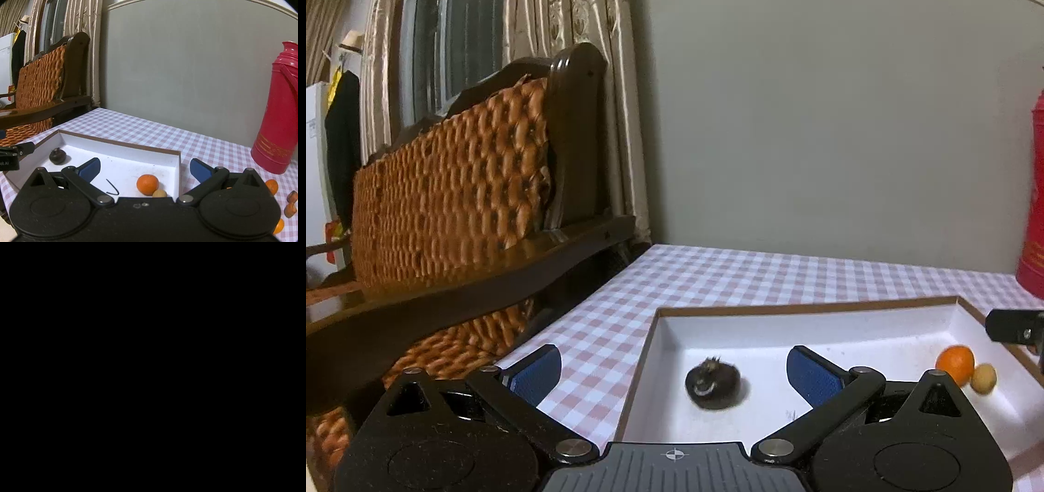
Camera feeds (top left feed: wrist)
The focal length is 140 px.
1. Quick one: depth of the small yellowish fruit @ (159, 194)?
8.2 inches from the camera.
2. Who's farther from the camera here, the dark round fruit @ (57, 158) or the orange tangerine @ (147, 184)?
The farther one is the dark round fruit.
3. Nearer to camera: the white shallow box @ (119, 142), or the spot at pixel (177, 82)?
Going with the white shallow box @ (119, 142).
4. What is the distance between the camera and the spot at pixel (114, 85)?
Roughly 25.7 inches from the viewpoint.
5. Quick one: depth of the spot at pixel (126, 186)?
Roughly 9.7 inches.
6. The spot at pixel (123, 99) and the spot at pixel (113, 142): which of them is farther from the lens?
Probably the spot at pixel (123, 99).
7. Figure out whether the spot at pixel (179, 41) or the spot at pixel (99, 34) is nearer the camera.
It's the spot at pixel (179, 41).
